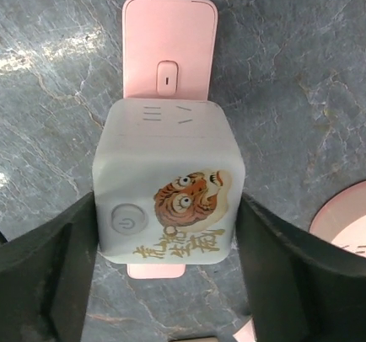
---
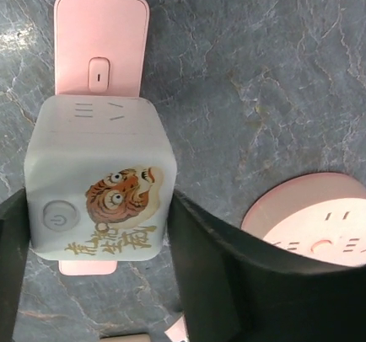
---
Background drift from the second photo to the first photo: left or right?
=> Right.
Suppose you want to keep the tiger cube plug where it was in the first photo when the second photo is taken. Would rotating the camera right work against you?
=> Yes.
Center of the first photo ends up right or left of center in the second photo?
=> Left.
